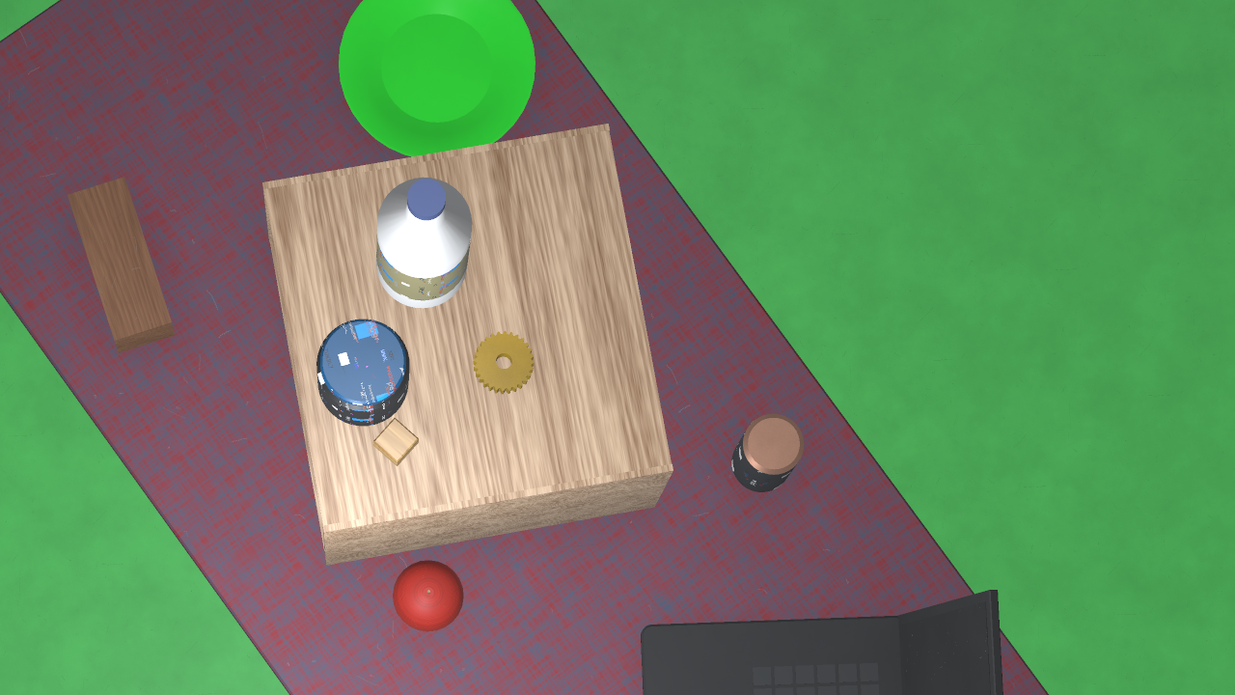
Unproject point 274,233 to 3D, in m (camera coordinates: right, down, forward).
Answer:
(-0.287, -0.096, 3.946)

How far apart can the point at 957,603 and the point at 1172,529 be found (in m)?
0.942

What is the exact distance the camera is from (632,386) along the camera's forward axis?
155.22 inches

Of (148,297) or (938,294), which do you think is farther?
(938,294)

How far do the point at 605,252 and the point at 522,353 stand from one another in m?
0.116

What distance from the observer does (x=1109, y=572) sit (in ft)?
16.162

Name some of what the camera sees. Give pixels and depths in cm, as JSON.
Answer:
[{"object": "jar", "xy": [363, 372], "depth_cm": 381.4}, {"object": "bottle", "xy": [423, 242], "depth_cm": 372.5}]

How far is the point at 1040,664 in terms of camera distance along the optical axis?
4.908m

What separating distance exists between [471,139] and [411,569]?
39.3cm

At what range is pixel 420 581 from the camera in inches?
161.81

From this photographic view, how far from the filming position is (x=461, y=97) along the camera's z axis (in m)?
4.230

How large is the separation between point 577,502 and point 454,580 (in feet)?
0.508

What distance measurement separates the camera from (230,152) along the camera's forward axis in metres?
4.216

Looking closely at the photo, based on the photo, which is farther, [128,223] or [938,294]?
[938,294]

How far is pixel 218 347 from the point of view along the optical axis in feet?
13.741

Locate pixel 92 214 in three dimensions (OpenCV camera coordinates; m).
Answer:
(-0.460, -0.116, 4.127)

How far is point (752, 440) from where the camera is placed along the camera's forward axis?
13.339 ft
